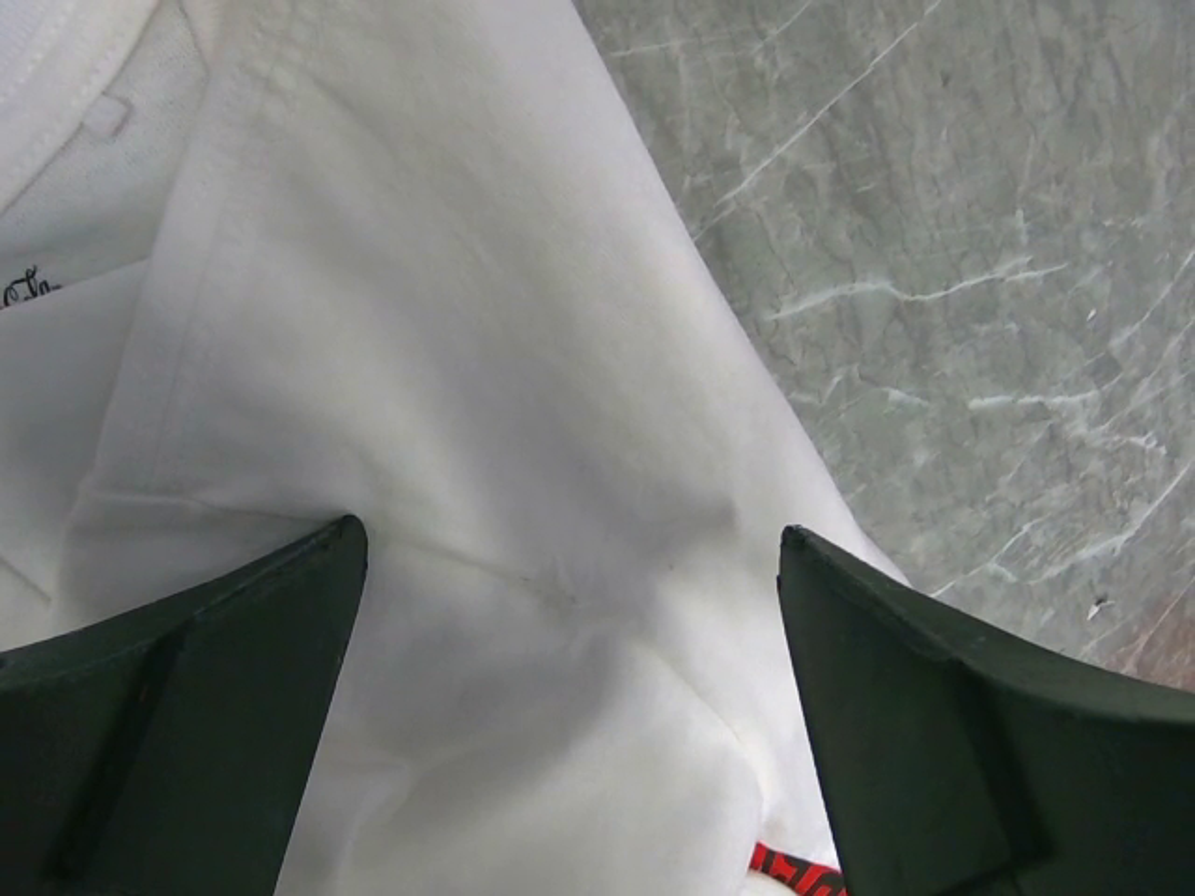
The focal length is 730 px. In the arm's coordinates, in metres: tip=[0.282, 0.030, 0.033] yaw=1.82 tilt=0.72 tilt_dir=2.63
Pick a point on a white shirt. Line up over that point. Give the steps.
White shirt: pixel (430, 374)
Spot straight below the gripper: (526, 505)
Gap right in the picture ≈ -0.020 m
Gap up in the picture ≈ 0.033 m
Picture right, in the arm's axes = (cos(yaw), sin(yaw)) = (cos(1.82), sin(1.82)) = (-0.247, 0.969)
Picture up, in the arm's axes = (-sin(yaw), cos(yaw)) = (-0.969, -0.247)
Move = gap right * picture right + gap up * picture up = -0.020 * (-0.247, 0.969) + 0.033 * (-0.969, -0.247) = (-0.027, -0.028) m
Target = tip + move = (0.282, 0.030) + (-0.027, -0.028) = (0.255, 0.002) m
Distance to move = sqrt((-0.027)^2 + (-0.028)^2) = 0.039 m
Lined up before moving (within 0.02 m)? 0.039 >= 0.02, so no
